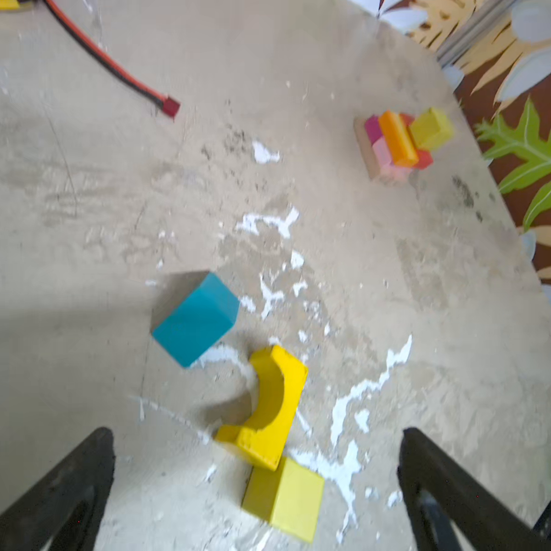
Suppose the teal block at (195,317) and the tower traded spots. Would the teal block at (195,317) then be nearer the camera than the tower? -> no
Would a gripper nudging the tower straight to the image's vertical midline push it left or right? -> left
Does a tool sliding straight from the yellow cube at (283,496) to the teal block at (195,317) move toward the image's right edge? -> no
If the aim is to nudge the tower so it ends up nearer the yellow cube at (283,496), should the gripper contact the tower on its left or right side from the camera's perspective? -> right
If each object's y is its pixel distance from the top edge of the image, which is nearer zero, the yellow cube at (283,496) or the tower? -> the tower
